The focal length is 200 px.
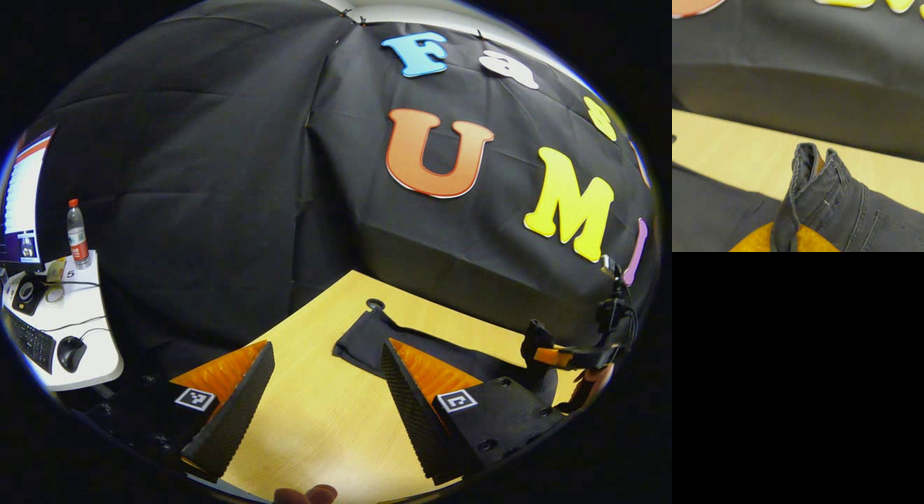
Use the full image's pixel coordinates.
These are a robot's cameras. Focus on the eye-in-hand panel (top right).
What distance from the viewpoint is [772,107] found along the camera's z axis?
462 millimetres

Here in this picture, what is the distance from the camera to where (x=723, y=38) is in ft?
1.247

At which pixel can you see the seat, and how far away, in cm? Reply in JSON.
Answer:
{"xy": [893, 236], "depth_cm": 22.5}

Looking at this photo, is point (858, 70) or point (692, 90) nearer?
point (858, 70)

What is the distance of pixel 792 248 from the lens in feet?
0.317

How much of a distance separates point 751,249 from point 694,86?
47.2 centimetres

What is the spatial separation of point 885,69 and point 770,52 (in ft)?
0.760

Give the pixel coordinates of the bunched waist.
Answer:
(812, 173)

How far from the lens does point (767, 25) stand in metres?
0.359

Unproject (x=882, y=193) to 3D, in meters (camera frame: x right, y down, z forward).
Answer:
(0.150, 0.131, 0.311)

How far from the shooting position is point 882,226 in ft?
0.788

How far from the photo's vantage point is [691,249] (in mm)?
184

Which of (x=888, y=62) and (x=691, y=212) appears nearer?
(x=691, y=212)

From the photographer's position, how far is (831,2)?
310mm

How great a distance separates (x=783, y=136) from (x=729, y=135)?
13.0cm

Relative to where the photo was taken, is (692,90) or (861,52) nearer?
(861,52)

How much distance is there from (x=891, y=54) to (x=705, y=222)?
44.5 centimetres

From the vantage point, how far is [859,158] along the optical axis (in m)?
0.423

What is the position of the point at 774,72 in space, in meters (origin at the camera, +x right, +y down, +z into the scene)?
(-0.047, -0.129, 0.407)
